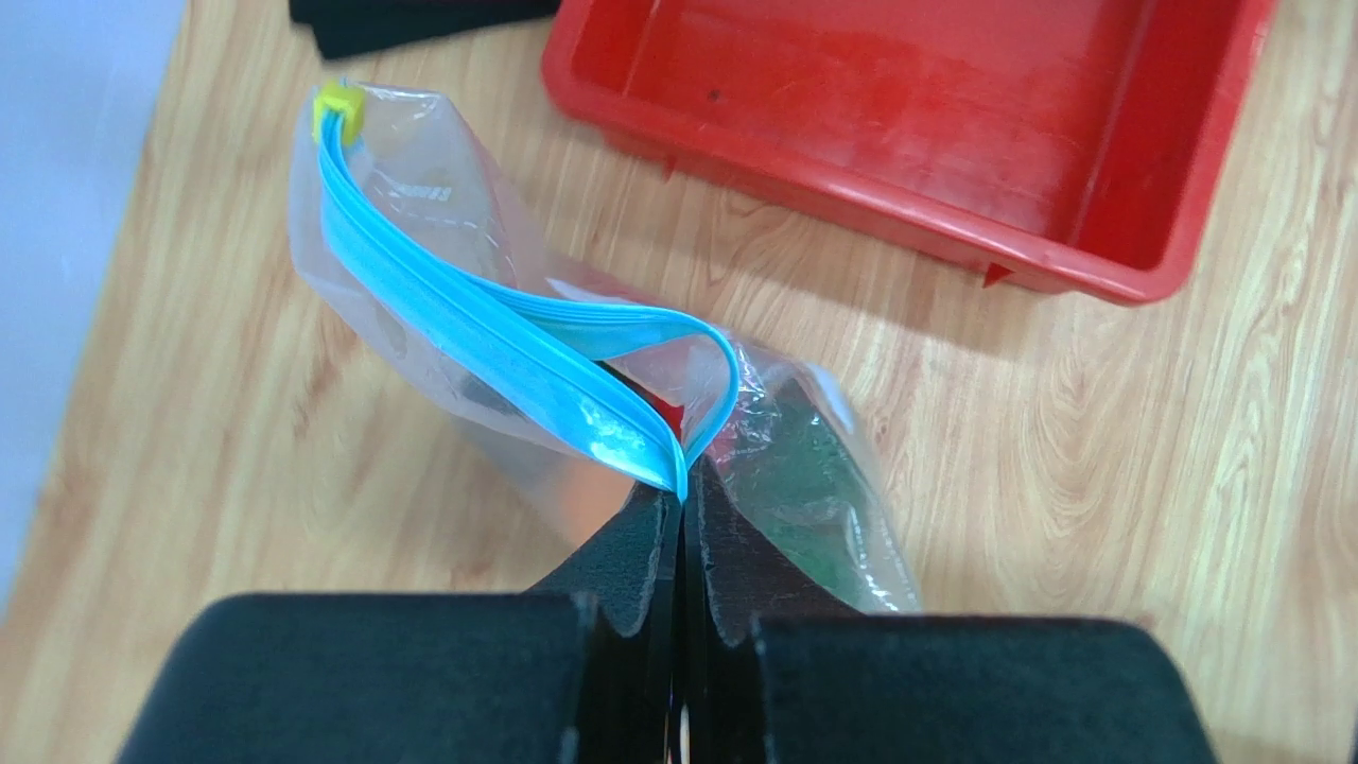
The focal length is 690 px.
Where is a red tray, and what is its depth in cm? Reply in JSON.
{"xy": [997, 131], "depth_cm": 37.1}
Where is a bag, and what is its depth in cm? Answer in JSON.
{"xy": [596, 385], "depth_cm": 11.2}
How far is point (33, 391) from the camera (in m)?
0.36
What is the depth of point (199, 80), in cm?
38.4
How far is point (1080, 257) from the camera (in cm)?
28.9
